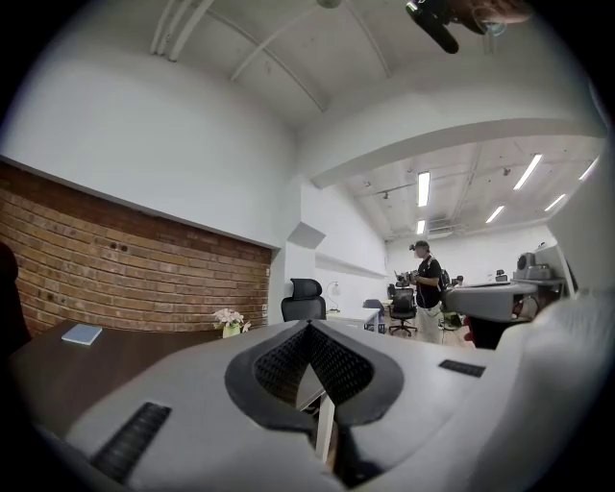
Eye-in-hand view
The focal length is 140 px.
Is distance camera to the flowers near x=228, y=318 smaller than 40cm? Return a boolean.
Answer: False
The surface at x=180, y=310 — depth? (in cm)
Answer: Approx. 67.1cm.
Seen from the camera, which is farther off, the surface at x=264, y=199 or the surface at x=235, y=327?
Answer: The surface at x=264, y=199.
What's the additional depth of the surface at x=431, y=229 compared with the surface at x=233, y=134? (in cm)
Answer: Approx. 321.8cm.
Please tell me the depth of the surface at x=376, y=141 as seen from the camera. (in cm)
Answer: Approx. 101.0cm.
